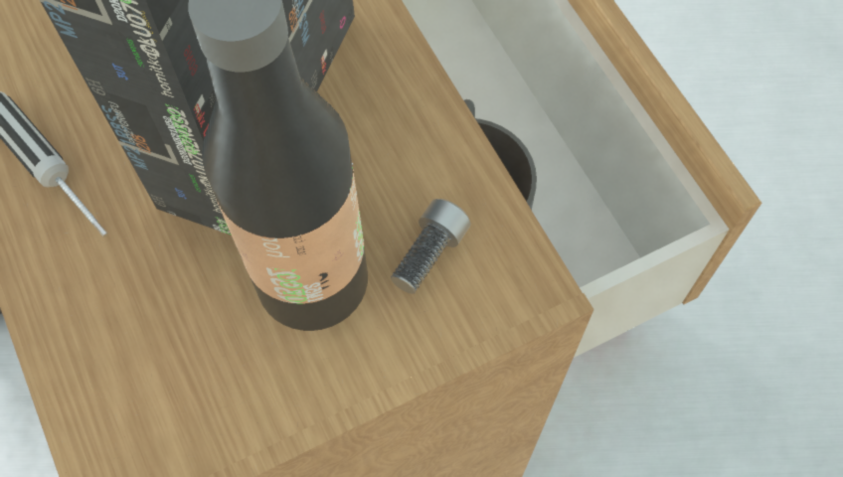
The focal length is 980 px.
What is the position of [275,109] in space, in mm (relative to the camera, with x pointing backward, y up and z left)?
(-351, 46, 52)

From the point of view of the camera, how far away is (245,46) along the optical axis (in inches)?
12.36

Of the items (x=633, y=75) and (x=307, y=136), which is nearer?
(x=307, y=136)

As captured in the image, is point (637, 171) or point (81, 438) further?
point (637, 171)

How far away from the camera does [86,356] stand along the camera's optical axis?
509mm

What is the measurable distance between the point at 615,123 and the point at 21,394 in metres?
0.70

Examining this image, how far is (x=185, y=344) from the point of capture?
1.678 feet

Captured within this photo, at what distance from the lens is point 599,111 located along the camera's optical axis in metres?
0.66

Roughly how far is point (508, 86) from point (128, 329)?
0.37m

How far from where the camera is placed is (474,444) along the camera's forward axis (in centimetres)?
67.6

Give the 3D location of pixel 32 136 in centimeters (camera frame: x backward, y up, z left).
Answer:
(-54.5, 5.6, 21.6)

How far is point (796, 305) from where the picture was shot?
105.2 cm

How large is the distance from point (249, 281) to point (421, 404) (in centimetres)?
11.3

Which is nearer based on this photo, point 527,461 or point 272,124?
point 272,124

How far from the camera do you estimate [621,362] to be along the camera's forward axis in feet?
3.37

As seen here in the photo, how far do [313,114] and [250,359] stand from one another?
18.0 centimetres

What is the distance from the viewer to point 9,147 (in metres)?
0.55
